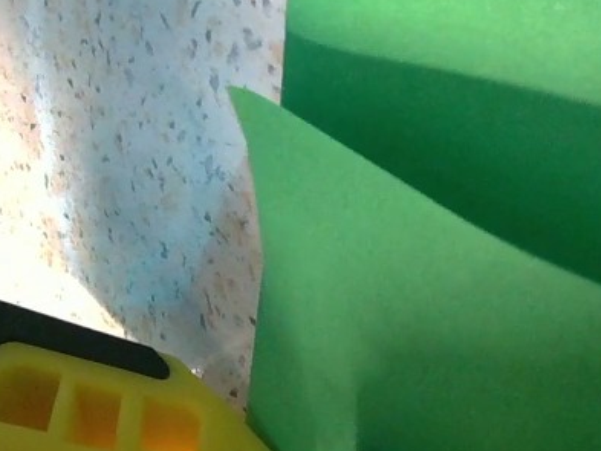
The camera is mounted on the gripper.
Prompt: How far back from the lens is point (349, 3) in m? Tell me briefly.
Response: About 0.077 m.

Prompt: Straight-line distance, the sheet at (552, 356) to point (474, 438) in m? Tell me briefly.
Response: About 0.017 m apart.

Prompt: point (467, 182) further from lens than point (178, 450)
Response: nope

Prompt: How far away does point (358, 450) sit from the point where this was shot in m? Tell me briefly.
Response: Its depth is about 0.089 m.

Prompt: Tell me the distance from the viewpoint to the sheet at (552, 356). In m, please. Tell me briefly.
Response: About 0.062 m from the camera.

